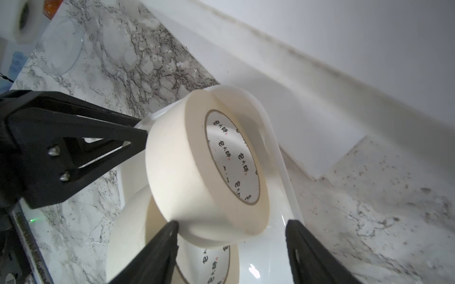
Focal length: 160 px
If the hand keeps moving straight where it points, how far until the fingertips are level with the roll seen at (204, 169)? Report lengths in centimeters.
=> 0.5 centimeters
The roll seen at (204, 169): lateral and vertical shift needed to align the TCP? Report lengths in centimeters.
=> left by 1.3 centimeters / up by 3.9 centimeters
